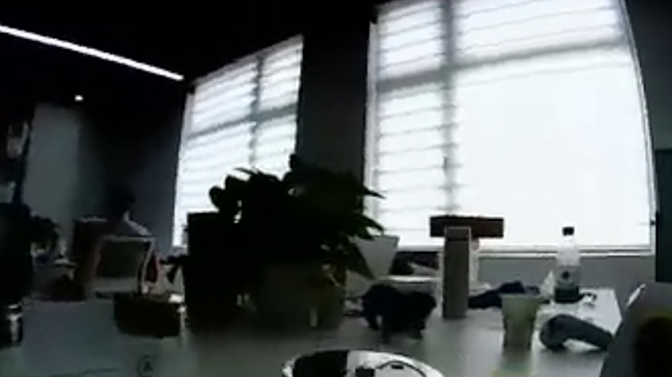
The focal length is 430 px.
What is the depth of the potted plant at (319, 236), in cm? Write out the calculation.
Actual size ~ 30.3 cm
Edges: (239, 263), (372, 219)
Size in the image = sqrt((372 - 239)**2 + (263 - 219)**2) = 140 px
Distance = focal length * actual size / size in the image = 430 * 30.3 / 140 = 93.1 cm
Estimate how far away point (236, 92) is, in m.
3.685
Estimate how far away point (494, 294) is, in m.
1.149
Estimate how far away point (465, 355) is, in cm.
62.3
